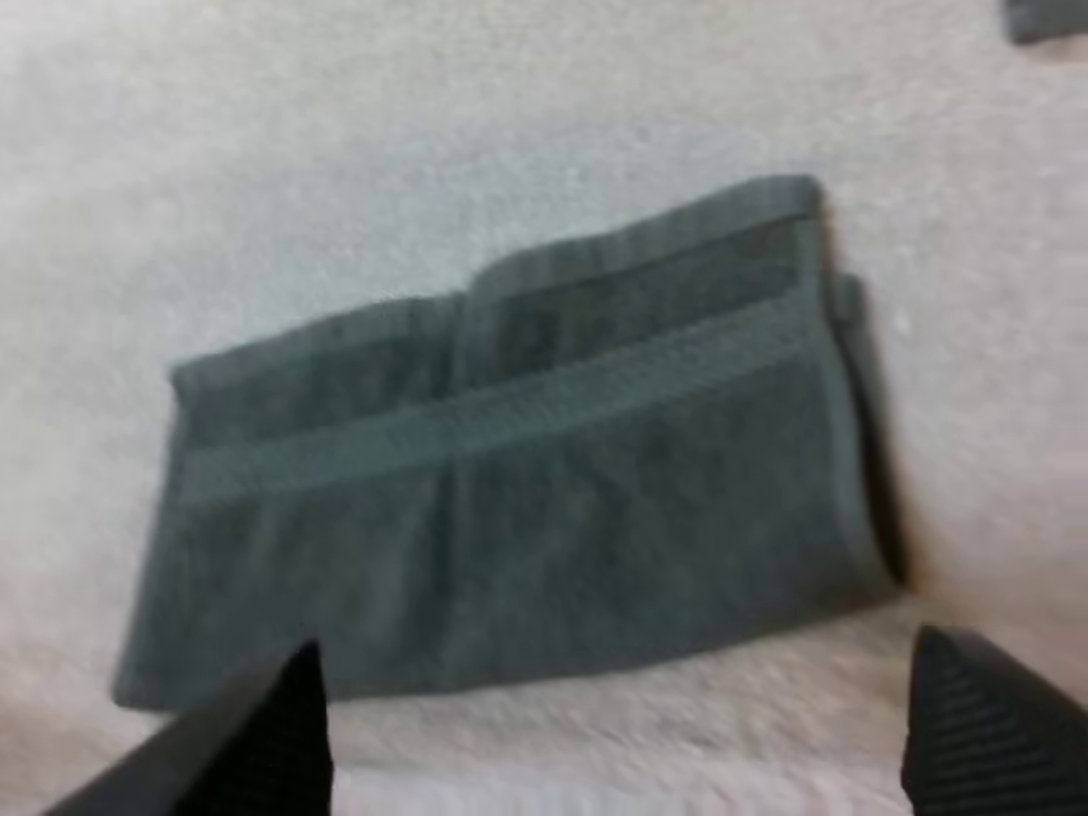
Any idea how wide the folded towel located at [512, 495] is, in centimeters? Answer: 15.3 cm
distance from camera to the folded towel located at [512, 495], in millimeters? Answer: 371 mm
